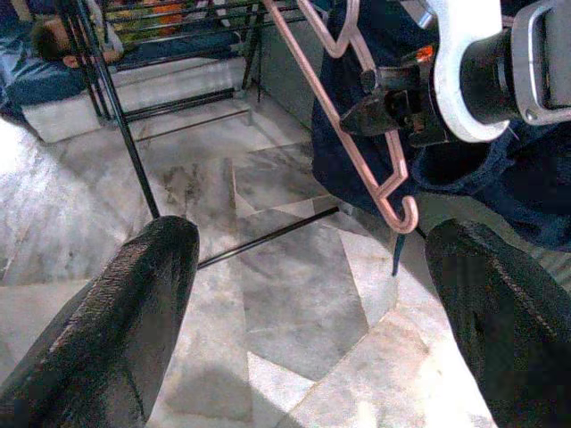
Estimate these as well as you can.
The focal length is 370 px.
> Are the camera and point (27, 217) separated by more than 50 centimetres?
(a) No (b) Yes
b
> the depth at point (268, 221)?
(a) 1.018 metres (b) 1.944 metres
a
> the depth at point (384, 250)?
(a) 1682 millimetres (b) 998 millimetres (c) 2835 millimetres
b
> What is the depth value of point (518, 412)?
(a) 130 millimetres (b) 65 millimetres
b
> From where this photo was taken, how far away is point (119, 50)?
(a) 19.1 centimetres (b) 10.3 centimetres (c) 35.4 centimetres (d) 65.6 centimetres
d
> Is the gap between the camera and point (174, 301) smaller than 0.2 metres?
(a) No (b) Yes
b
